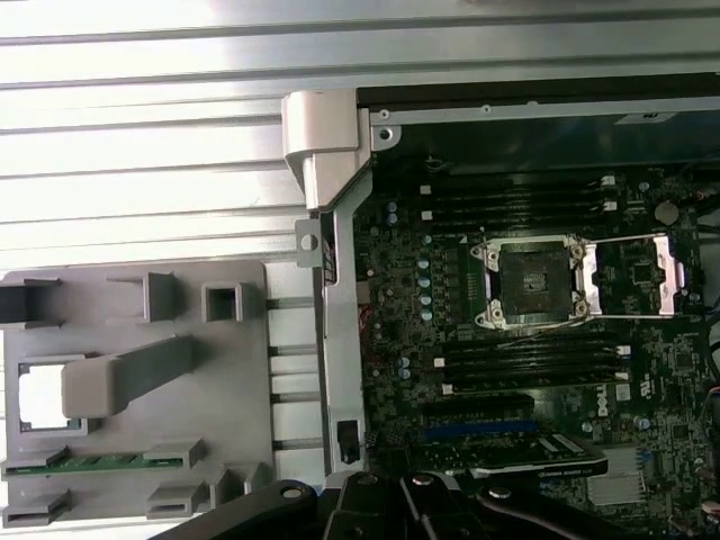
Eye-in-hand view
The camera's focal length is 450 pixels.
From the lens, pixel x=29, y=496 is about 361 mm away.
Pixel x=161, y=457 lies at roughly 345 mm from the camera.
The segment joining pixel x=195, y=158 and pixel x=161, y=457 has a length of 246 mm.
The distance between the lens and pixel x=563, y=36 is 392 mm.
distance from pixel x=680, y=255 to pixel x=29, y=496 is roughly 572 mm
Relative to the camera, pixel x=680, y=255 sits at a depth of 369 mm.
